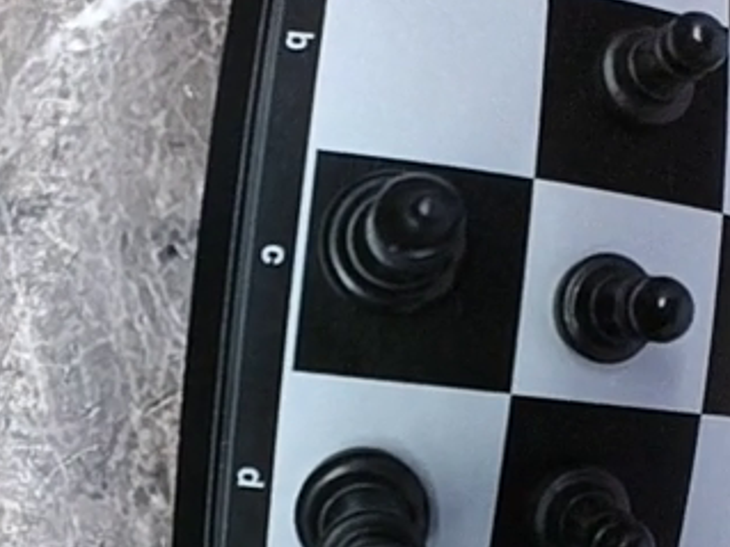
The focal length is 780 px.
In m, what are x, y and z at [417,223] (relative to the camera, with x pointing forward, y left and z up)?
(0.077, -0.005, 0.005)

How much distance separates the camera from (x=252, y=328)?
10.9 cm

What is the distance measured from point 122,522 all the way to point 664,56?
11.0cm

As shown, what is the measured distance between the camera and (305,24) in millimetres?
111

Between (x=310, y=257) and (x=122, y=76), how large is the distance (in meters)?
0.048

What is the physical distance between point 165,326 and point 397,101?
0.168 feet

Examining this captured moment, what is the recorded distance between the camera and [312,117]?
0.363ft

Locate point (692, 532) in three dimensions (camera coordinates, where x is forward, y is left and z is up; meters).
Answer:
(0.112, -0.052, -0.040)

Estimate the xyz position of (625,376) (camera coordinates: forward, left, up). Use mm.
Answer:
(112, -39, -15)

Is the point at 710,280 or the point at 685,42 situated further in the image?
the point at 710,280

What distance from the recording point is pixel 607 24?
0.376ft

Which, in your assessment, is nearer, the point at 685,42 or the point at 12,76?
the point at 685,42

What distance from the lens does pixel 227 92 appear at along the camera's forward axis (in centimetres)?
11.1

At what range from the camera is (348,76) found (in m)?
0.111

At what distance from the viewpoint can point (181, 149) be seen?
12.6cm

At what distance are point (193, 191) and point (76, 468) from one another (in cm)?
5.0

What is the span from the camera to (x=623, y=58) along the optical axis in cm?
10.7

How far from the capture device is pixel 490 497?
11.0 cm
